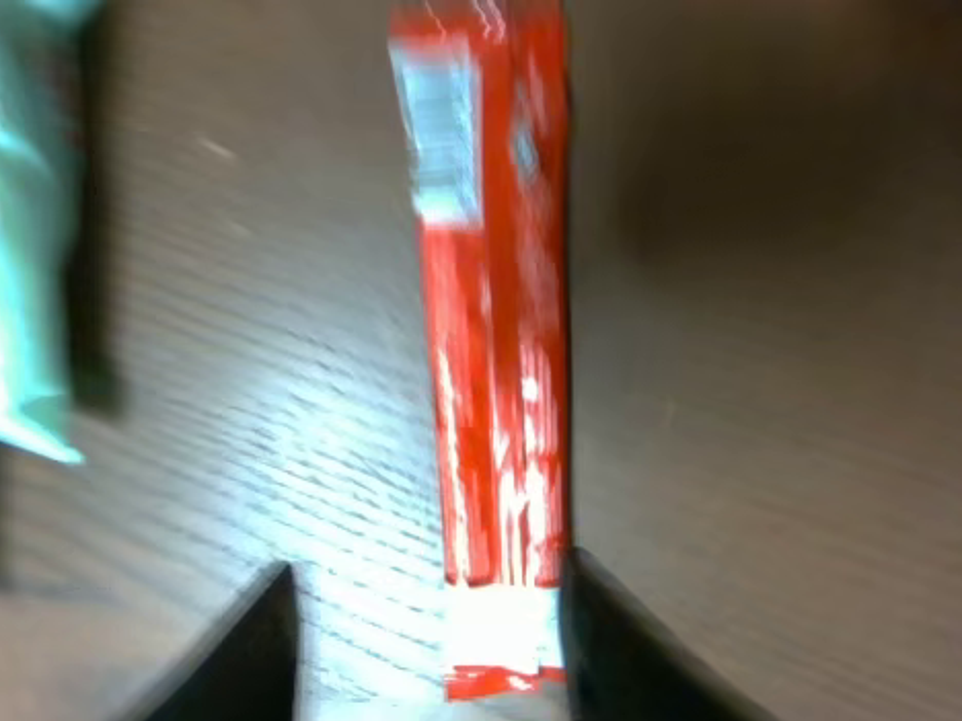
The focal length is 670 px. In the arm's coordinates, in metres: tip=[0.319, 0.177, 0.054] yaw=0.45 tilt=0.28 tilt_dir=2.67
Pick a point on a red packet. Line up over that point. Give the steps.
Red packet: pixel (475, 50)
Going straight down, the gripper lands at: (460, 466)
Offset right in the picture ≈ 0.002 m
Offset up in the picture ≈ 0.088 m
Picture right, in the arm's axes = (cos(yaw), sin(yaw)) = (cos(0.45), sin(0.45)) = (0.900, 0.435)
Picture up, in the arm's axes = (-sin(yaw), cos(yaw)) = (-0.435, 0.900)
Move = offset right × picture right + offset up × picture up = 0.002 × (0.900, 0.435) + 0.088 × (-0.435, 0.900) = (-0.036, 0.080) m
Target = tip + move = (0.319, 0.177) + (-0.036, 0.080) = (0.283, 0.257) m
Distance to move = √((-0.036)² + 0.080²) = 0.088 m
Lined up before the move (within 0.02 m)? 0.088 ≥ 0.02, so no
